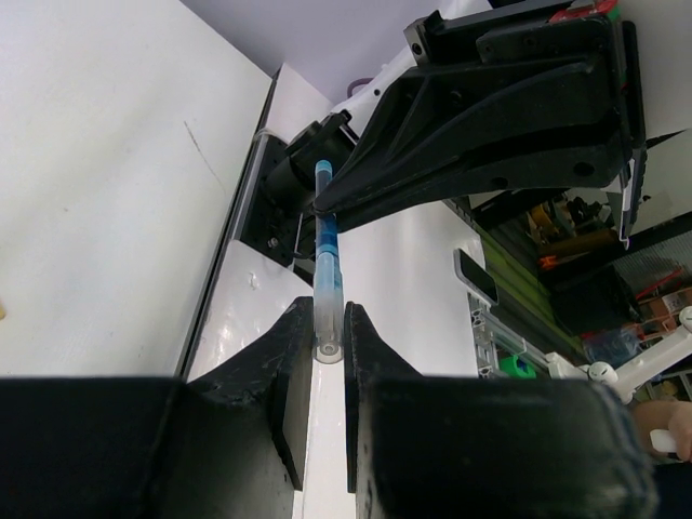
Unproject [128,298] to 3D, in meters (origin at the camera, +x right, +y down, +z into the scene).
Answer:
(-0.190, 0.031, 0.368)

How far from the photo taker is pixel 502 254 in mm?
3503

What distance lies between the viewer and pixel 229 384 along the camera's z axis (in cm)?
7.5

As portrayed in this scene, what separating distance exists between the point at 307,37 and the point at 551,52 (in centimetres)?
60.9

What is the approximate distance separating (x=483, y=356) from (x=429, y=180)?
2.235 ft

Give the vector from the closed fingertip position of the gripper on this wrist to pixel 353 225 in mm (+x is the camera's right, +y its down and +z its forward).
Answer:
(9, -34, 48)

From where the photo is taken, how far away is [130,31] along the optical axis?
0.503m

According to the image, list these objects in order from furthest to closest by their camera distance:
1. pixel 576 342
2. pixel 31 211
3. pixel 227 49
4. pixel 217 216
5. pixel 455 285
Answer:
1. pixel 576 342
2. pixel 455 285
3. pixel 227 49
4. pixel 217 216
5. pixel 31 211

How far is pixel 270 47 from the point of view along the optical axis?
68.4 cm

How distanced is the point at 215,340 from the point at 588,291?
3.933 metres

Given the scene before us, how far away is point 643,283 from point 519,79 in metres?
4.552

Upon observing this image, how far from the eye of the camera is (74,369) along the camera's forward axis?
0.316 m

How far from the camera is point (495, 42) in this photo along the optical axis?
0.160 m

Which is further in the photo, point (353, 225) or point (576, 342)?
point (576, 342)

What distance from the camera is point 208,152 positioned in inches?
20.09

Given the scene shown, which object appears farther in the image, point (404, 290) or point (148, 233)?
point (404, 290)

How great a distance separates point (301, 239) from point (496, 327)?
19.49 inches

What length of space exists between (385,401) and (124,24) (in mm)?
612

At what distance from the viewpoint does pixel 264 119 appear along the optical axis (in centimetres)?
61.4

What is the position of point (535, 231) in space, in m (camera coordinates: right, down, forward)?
(1.879, -0.311, 4.189)

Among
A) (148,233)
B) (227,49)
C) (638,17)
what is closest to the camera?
(638,17)

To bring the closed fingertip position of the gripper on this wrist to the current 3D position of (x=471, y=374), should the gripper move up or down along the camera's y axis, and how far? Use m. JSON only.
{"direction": "down", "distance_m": 0.176}

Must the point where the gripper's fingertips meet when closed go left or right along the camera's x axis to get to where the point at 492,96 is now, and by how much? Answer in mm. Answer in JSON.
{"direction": "right", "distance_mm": 60}

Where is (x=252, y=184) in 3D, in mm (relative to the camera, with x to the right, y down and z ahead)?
(-115, -97, 521)

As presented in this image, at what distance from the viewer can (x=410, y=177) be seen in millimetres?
182

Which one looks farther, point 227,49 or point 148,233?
point 227,49

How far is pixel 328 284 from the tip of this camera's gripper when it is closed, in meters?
0.010
